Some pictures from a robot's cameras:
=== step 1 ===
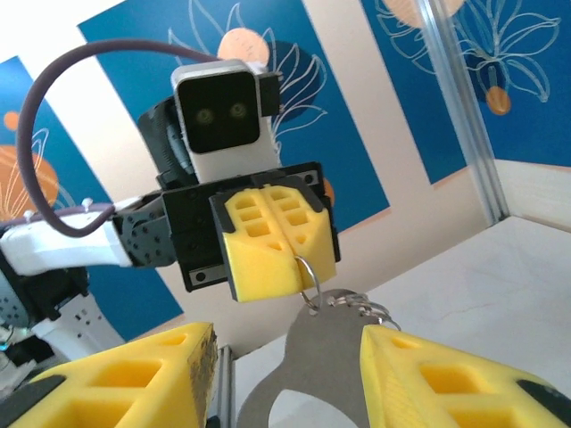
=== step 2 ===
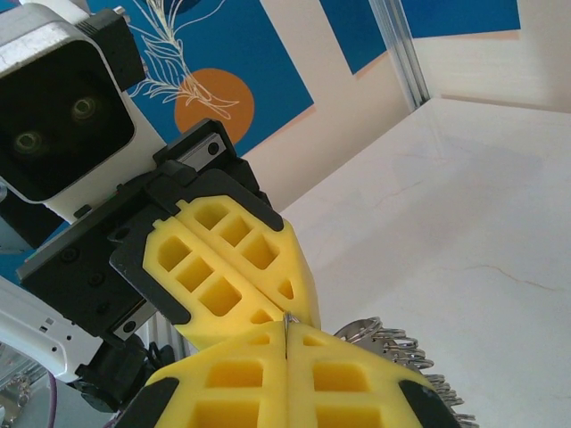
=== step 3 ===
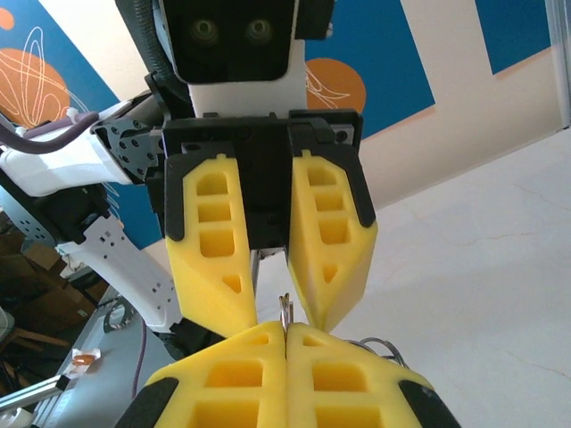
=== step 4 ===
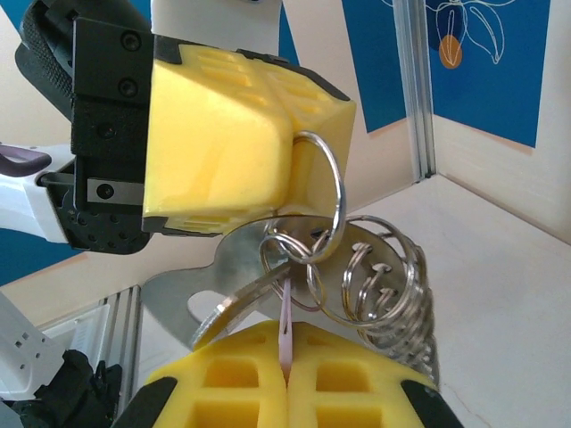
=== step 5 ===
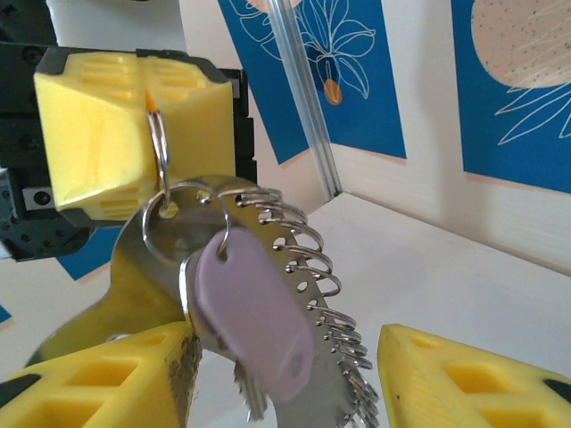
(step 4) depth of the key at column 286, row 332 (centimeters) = 7
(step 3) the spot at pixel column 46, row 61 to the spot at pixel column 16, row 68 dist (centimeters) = 6
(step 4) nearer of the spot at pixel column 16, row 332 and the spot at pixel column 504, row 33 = spot at pixel column 16, row 332
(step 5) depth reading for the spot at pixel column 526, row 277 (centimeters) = 53
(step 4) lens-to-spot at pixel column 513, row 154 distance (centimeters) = 59
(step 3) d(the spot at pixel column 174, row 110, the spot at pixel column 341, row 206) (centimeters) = 16
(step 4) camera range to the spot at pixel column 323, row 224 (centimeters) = 7
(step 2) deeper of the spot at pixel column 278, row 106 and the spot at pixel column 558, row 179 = spot at pixel column 278, row 106
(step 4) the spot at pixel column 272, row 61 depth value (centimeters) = 12
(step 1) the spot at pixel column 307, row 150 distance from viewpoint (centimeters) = 76
